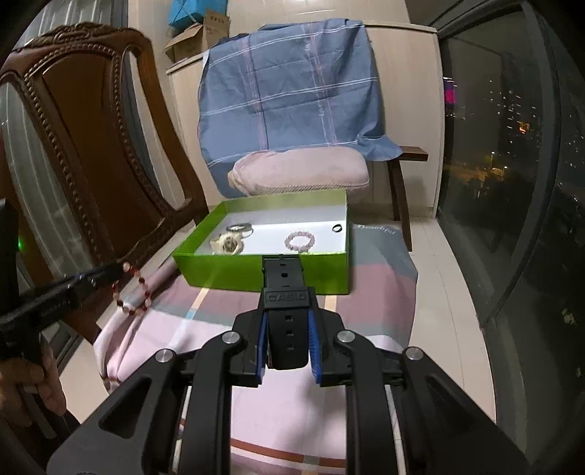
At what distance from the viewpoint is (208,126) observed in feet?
3.38

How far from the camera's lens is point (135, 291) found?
31.5 centimetres

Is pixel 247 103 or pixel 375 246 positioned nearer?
pixel 375 246

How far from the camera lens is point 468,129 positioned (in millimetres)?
688

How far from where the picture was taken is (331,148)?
0.74m

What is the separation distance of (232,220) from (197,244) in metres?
0.13

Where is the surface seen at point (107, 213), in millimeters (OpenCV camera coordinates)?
(-304, -40, 283)

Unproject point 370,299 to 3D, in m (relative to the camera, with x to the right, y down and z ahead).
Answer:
(0.108, 0.083, 0.280)

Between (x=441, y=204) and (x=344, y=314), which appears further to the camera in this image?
(x=441, y=204)

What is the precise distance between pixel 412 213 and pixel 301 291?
1.30m

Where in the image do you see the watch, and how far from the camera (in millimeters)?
[285,311], 101 millimeters

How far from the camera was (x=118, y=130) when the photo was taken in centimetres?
29.1

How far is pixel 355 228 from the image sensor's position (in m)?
0.42

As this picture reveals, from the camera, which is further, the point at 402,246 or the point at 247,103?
the point at 247,103

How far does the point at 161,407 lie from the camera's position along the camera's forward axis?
0.04m

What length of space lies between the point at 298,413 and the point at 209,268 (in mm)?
240

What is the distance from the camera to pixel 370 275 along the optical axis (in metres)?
0.32

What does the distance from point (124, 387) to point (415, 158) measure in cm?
104.3
